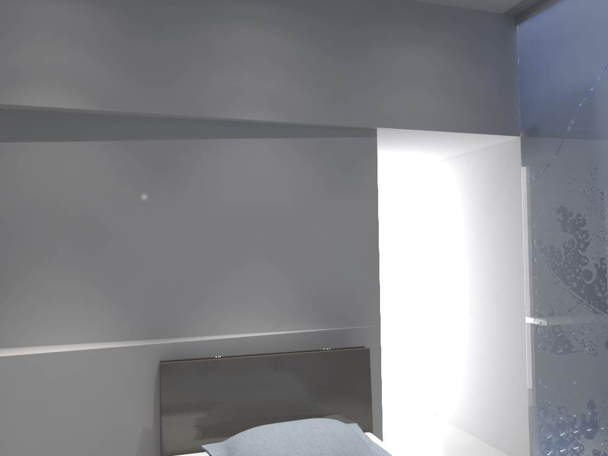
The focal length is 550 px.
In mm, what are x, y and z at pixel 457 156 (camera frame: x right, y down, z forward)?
(1127, -528, 4051)

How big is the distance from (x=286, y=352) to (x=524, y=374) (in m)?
1.58

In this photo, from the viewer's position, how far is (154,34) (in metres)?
2.70

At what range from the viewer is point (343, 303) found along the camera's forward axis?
300 cm

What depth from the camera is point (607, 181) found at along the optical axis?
2728 millimetres

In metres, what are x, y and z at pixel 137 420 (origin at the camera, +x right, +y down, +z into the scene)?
(-0.76, 0.88, 2.53)

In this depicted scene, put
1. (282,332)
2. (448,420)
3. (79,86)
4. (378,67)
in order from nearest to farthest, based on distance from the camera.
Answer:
(79,86), (282,332), (378,67), (448,420)

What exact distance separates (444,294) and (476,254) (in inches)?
21.0

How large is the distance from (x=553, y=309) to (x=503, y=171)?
3.09 ft

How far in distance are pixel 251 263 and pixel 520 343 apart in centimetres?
177

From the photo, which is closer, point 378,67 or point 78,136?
point 78,136

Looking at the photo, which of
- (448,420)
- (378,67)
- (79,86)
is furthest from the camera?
(448,420)

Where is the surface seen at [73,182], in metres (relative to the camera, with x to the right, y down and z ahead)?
(-1.10, -0.22, 2.64)

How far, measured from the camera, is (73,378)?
2435 mm

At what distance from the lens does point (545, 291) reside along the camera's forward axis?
10.3 ft

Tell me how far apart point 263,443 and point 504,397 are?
1.99 meters

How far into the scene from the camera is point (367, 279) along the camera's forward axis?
305cm

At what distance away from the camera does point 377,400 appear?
303 cm

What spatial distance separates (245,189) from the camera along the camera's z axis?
2873 mm

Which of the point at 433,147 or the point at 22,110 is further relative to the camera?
the point at 433,147

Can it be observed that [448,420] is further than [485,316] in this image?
Yes

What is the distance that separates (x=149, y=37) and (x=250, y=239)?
111cm

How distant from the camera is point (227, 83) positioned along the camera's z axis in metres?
2.81
